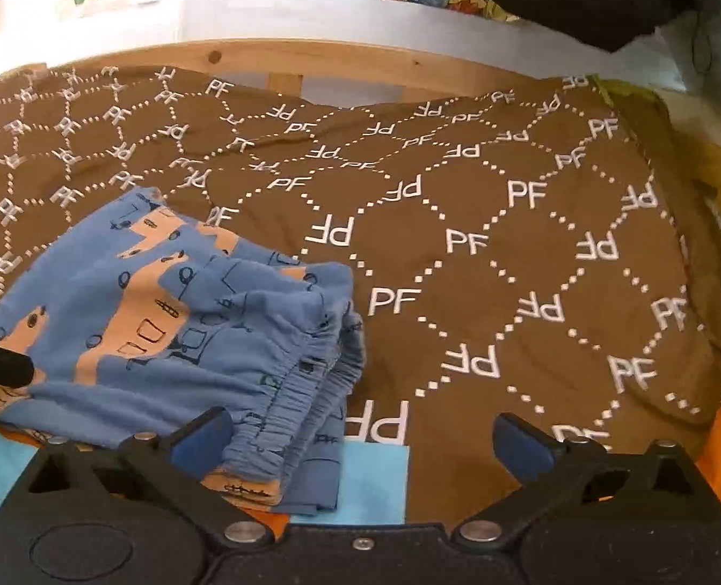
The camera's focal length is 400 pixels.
In camera coordinates, the spot at column 345, row 518 has a depth of 14 cm.
In camera coordinates, the spot at column 521, row 307 has a depth of 25 cm.
In camera coordinates, the spot at column 579, row 45 has a depth of 49 cm.
